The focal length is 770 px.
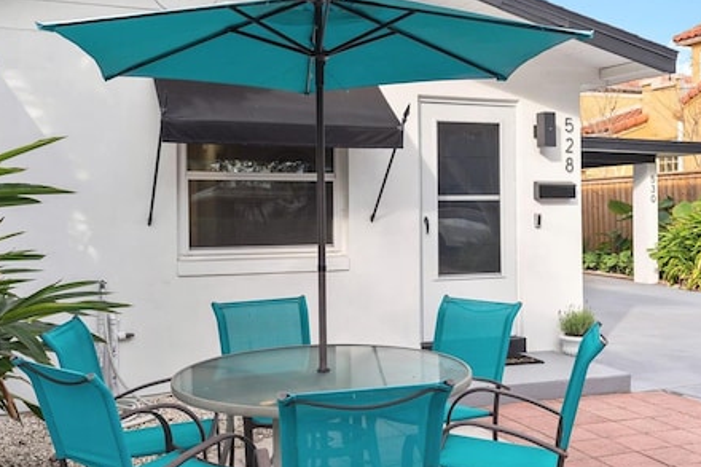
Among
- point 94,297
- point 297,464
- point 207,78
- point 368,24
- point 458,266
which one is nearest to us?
point 297,464

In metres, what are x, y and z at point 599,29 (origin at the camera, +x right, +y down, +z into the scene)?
(2.25, -1.84, 6.76)

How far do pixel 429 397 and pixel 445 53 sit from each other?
7.46 ft

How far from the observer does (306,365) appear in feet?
13.4

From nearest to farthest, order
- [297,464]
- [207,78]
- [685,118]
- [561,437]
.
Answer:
[297,464], [561,437], [207,78], [685,118]

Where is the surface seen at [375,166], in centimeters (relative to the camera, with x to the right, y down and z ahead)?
(22, -60, 689)

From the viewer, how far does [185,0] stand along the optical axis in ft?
21.0

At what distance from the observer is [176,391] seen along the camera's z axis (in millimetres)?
3574

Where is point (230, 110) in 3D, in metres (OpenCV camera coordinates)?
(-0.90, -0.92, 5.80)

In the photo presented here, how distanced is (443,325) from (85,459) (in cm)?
241

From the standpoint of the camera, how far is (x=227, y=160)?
653 cm

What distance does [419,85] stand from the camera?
274 inches

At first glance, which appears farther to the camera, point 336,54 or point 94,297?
point 94,297

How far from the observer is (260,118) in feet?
19.1

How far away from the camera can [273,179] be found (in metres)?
6.66

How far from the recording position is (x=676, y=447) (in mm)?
4978

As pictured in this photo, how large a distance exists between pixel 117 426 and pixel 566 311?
5582mm

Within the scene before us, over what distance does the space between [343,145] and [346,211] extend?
3.55 feet

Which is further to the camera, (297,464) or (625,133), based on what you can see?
(625,133)

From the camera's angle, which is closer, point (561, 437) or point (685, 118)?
point (561, 437)

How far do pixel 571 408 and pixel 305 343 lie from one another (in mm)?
2124

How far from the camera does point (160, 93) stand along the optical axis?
19.2 feet

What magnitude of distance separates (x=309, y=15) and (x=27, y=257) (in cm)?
196
